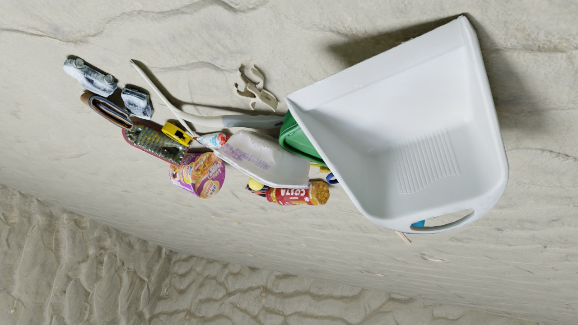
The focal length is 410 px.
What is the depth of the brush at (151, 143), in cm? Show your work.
Edges: (122, 129), (184, 158)
Real size across the line of sight ~ 14.9 cm
Size in pixels = sqrt((184 - 122)**2 + (158 - 129)**2) = 68 px
Depth = focal length * real size / size in pixels = 410 * 14.9 / 68 = 89.8 cm
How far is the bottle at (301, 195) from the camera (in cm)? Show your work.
Edges: (264, 194), (329, 193)
Real size across the line of sight ~ 15.8 cm
Size in pixels = sqrt((329 - 264)**2 + (194 - 193)**2) = 65 px
Depth = focal length * real size / size in pixels = 410 * 15.8 / 65 = 99.7 cm
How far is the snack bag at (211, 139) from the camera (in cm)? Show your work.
Edges: (198, 142), (229, 136)
Real size across the line of sight ~ 6.7 cm
Size in pixels = sqrt((229 - 198)**2 + (142 - 136)**2) = 32 px
Depth = focal length * real size / size in pixels = 410 * 6.7 / 32 = 85.8 cm
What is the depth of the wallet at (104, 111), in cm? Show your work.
Edges: (82, 93), (133, 126)
Real size across the line of sight ~ 11.8 cm
Size in pixels = sqrt((133 - 82)**2 + (126 - 93)**2) = 61 px
Depth = focal length * real size / size in pixels = 410 * 11.8 / 61 = 79.3 cm
